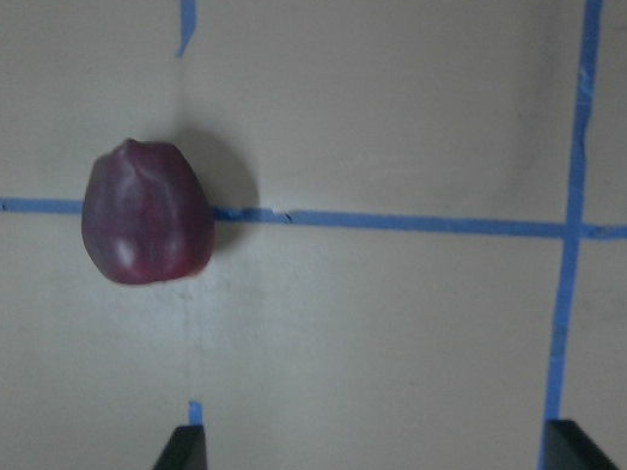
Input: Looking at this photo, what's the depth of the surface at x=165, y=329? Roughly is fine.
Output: 39 cm
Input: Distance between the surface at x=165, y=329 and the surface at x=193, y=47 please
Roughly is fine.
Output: 19 cm
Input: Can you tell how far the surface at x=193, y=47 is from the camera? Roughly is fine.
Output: 35 cm
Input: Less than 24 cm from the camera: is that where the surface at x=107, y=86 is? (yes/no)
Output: No
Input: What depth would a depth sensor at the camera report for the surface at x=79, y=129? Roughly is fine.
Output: 37 cm
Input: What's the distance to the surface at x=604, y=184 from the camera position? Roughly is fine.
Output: 33 cm
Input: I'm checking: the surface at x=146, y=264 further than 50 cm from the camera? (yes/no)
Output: No
